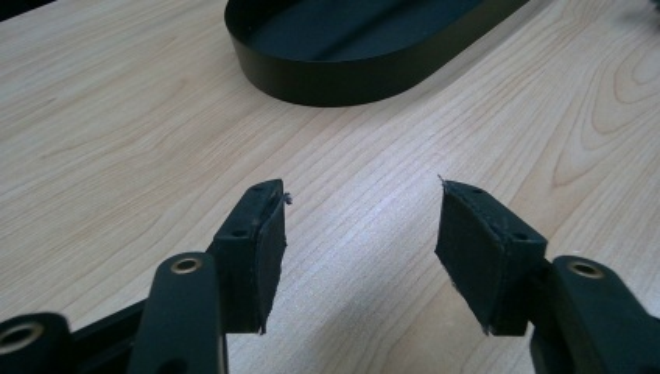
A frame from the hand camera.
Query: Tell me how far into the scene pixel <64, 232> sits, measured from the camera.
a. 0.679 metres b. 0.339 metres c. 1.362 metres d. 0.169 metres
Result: d
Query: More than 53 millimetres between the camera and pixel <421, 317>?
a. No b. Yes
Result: b
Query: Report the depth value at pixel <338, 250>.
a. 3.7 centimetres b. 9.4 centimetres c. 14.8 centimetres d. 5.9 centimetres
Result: c
